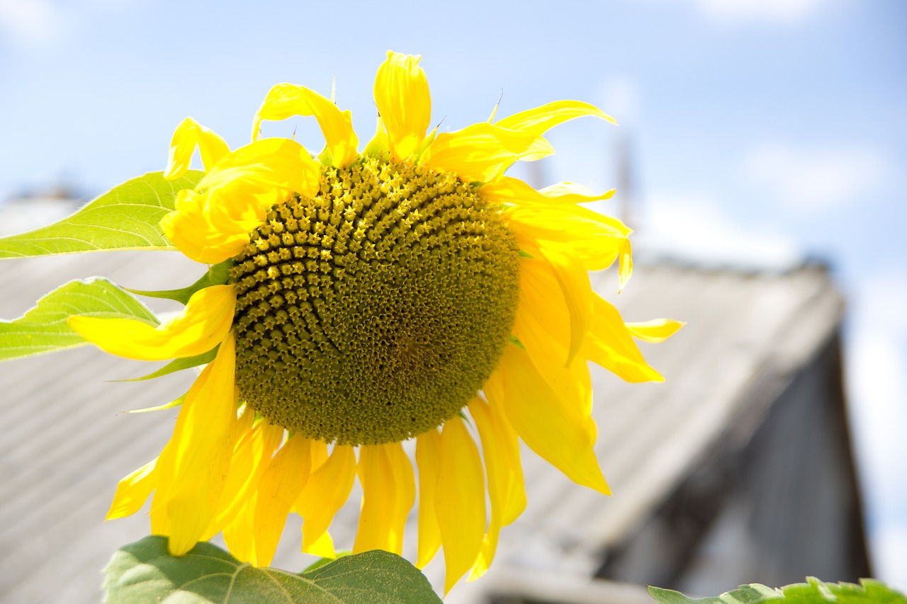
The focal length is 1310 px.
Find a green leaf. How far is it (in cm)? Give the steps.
Location: (253, 582)
Edge pixels: (106, 574), (430, 585)
Size in pixels = √((430 - 106)² + (585 - 574)²) = 324 px
Real size ≈ 14.0 cm
Depth = focal length × real size / size in pixels = 1310 × 14.0 / 324 = 56.6 cm
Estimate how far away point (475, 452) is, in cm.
72.2
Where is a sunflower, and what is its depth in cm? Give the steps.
Location: (378, 328)
Edge pixels: (110, 514), (609, 120)
Size in pixels = √((609 - 110)² + (514 - 120)²) = 636 px
Real size ≈ 32.3 cm
Depth = focal length × real size / size in pixels = 1310 × 32.3 / 636 = 66.5 cm
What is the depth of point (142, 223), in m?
0.599
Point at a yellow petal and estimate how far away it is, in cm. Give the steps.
Location: (198, 454)
Edge pixels: (173, 555), (232, 333)
Size in pixels = √((232 - 173)² + (555 - 333)²) = 230 px
Real size ≈ 10.5 cm
Depth = focal length × real size / size in pixels = 1310 × 10.5 / 230 = 59.8 cm
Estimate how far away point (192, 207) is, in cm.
59.3
